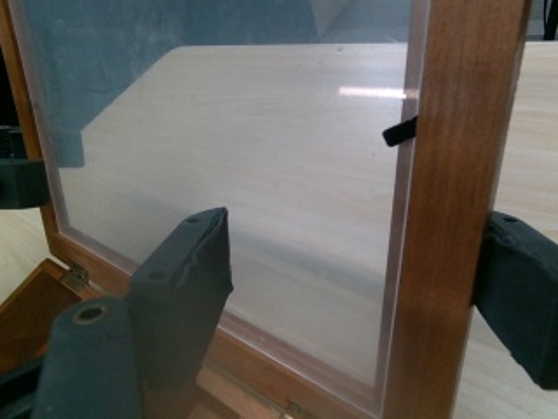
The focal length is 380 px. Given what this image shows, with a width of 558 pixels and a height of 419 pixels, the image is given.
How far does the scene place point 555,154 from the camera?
214 millimetres

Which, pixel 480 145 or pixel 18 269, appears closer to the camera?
pixel 480 145

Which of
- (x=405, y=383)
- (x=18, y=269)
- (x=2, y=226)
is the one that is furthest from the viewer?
(x=2, y=226)

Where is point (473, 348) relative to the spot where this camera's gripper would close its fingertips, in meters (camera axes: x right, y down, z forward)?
(0.073, 0.059, 0.060)

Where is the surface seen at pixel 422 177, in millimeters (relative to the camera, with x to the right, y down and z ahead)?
(29, -7, 75)

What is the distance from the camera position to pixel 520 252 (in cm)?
6.9

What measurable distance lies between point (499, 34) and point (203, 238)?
0.230ft

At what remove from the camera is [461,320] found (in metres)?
0.078

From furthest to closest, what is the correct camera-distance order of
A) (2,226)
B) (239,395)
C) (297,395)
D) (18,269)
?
(2,226), (18,269), (239,395), (297,395)

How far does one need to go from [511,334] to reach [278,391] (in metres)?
0.083

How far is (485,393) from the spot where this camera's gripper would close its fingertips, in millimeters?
115

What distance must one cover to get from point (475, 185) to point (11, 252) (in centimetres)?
43.6

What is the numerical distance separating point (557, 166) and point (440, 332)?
189mm

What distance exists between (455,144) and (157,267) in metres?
0.061

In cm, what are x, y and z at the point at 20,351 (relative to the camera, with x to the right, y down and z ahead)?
(-15.9, 8.8, 24.9)

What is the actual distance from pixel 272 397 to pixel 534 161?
7.97 inches

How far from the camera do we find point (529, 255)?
0.221ft

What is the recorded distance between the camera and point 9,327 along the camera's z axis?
24.4cm

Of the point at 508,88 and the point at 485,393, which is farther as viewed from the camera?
the point at 485,393

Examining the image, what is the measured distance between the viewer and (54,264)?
9.90 inches

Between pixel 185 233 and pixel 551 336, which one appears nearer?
pixel 551 336

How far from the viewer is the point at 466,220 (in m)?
0.073

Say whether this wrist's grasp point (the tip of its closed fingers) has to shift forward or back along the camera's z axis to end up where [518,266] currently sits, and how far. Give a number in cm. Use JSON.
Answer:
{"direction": "back", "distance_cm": 4.1}

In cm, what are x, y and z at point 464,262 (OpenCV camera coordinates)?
(3.8, 1.1, 7.5)

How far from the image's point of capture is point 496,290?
76 millimetres

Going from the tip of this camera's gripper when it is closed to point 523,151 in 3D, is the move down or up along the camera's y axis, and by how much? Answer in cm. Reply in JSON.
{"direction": "up", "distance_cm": 4.3}

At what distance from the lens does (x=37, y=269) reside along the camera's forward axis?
252 millimetres
